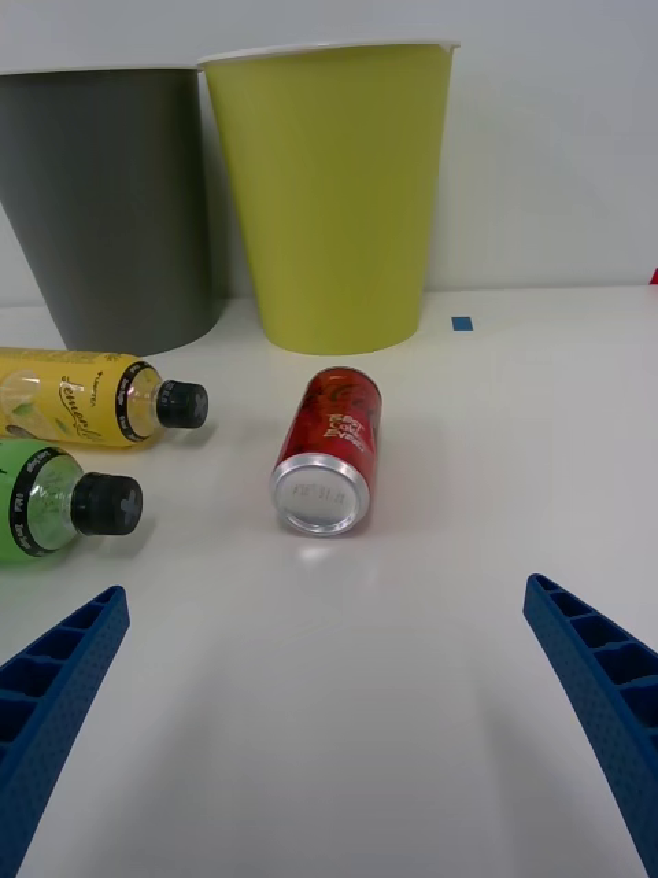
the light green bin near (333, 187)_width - 0.18 m
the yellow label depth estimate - 0.34 m
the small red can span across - 0.05 m
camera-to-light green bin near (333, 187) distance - 0.40 m
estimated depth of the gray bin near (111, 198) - 0.43 m
